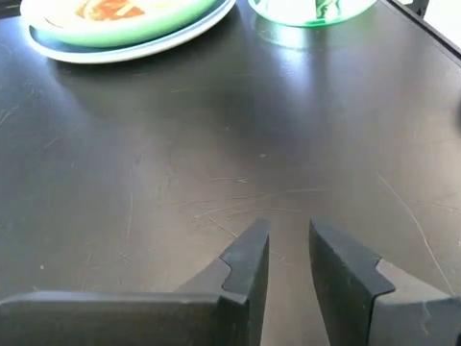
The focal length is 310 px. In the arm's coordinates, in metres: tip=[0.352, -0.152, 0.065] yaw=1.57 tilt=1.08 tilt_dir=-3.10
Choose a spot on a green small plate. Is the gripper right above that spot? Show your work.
Green small plate: pixel (75, 30)
Where the gripper would land: (289, 308)
Gap right in the picture ~ -0.203 m
Gap up in the picture ~ 0.266 m
Picture right, in the arm's axes = (cos(yaw), sin(yaw)) = (cos(1.57), sin(1.57)) = (0.001, 1.000)
Picture up, in the arm's axes = (-sin(yaw), cos(yaw)) = (-1.000, 0.001)
Move = gap right * picture right + gap up * picture up = -0.203 * (0.001, 1.000) + 0.266 * (-1.000, 0.001) = (-0.266, -0.203) m
Target = tip + move = (0.352, -0.152) + (-0.266, -0.203) = (0.086, -0.355) m
Distance to move = sqrt((-0.266)**2 + (-0.203)**2) = 0.335 m
Lined up (within 0.02 m)? 0.335 >= 0.02, so no
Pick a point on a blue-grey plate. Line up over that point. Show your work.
Blue-grey plate: pixel (61, 52)
Where the gripper would land: (289, 308)
Gap right in the picture ~ -0.229 m
Gap up in the picture ~ 0.264 m
Picture right, in the arm's axes = (cos(yaw), sin(yaw)) = (cos(1.57), sin(1.57)) = (0.001, 1.000)
Picture up, in the arm's axes = (-sin(yaw), cos(yaw)) = (-1.000, 0.001)
Move = gap right * picture right + gap up * picture up = -0.229 * (0.001, 1.000) + 0.264 * (-1.000, 0.001) = (-0.264, -0.229) m
Target = tip + move = (0.352, -0.152) + (-0.264, -0.229) = (0.088, -0.381) m
Distance to move = sqrt((-0.264)**2 + (-0.229)**2) = 0.349 m
Lined up already (within 0.02 m)? 0.349 >= 0.02, so no
